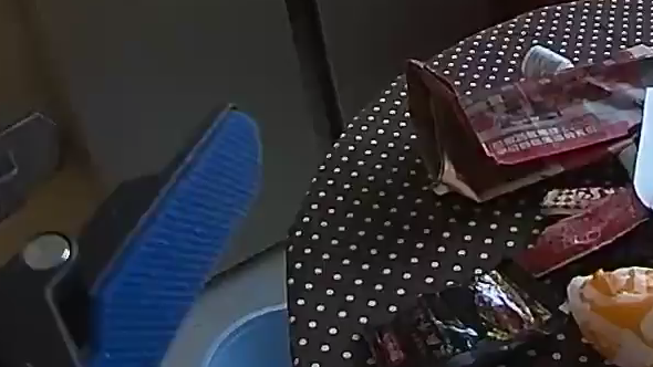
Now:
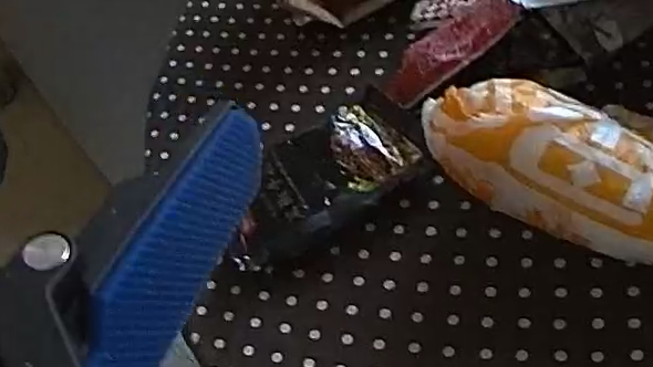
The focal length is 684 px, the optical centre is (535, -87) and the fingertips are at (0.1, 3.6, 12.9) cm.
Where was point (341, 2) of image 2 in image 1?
[482, 182]
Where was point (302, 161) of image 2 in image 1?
[446, 310]
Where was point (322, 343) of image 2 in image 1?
out of view
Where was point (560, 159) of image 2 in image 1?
out of view
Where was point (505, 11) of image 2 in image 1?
[630, 210]
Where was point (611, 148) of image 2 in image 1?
out of view
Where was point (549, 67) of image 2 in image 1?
out of view
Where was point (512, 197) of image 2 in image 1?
[634, 355]
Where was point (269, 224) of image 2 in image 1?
[417, 358]
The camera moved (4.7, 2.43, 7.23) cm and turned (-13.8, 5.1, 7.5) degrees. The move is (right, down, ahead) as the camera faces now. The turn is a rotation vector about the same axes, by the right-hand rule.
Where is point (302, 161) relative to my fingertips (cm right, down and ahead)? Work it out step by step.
In image 1: (446, 310)
Lens distortion: too large to triangulate
Depth ≈ 25.6 cm
Right of the camera ≈ -9.6 cm
Down from the camera ≈ 10.2 cm
From the fingertips = (right, down, depth) - fingertips = (-9.6, 10.2, 25.6) - (0.1, 3.6, 12.9) = (-9.7, 6.6, 12.7) cm
Between the fingers? no
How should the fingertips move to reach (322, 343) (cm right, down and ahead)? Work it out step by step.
In image 1: out of view, so can't triangulate
Depth ≈ 20.2 cm
Right of the camera ≈ -7.7 cm
Down from the camera ≈ 15.5 cm
From the fingertips = (right, down, depth) - fingertips = (-7.7, 15.5, 20.2) - (0.1, 3.6, 12.9) = (-7.8, 11.9, 7.3) cm
Between the fingers? no
